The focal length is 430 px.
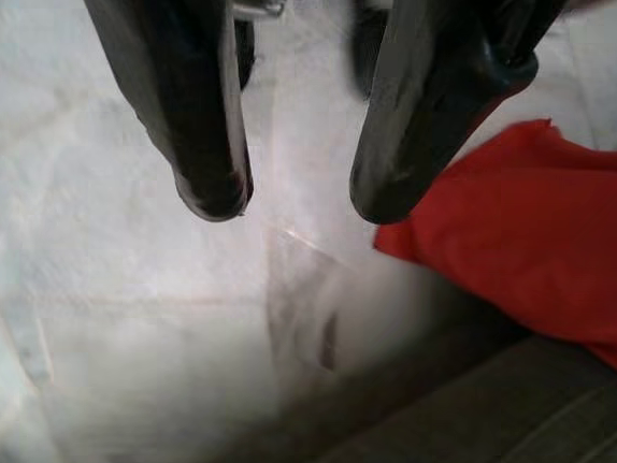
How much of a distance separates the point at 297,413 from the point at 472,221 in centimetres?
44.8

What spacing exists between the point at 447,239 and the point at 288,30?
384mm

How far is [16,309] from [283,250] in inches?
15.24

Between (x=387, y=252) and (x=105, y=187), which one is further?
(x=387, y=252)

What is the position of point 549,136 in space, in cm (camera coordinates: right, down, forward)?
(37.9, -14.9, 67.3)

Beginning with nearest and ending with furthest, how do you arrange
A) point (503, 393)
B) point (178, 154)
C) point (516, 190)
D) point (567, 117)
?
point (178, 154) < point (503, 393) < point (516, 190) < point (567, 117)

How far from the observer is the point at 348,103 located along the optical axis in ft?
2.186

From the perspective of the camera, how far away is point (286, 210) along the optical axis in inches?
26.24

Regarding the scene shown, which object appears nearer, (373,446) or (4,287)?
(373,446)

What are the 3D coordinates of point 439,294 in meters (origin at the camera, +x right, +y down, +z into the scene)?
(0.242, 0.118, 0.794)

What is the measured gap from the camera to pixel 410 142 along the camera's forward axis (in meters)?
0.070

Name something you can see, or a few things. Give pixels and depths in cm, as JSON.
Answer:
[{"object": "pillow", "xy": [521, 232], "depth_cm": 49.8}]

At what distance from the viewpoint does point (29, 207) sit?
56.9 cm

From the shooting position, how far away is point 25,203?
1.859ft

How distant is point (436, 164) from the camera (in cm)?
7.3

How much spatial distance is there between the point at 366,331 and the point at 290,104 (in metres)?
0.405

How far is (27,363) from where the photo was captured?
588 mm

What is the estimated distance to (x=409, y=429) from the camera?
0.429 metres
